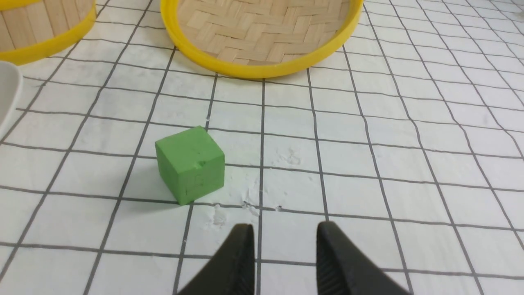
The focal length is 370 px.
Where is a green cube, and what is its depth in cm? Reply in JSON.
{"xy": [190, 154], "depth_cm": 24.2}
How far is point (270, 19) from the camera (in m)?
0.423
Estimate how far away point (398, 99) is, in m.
0.382
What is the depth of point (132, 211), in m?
0.247
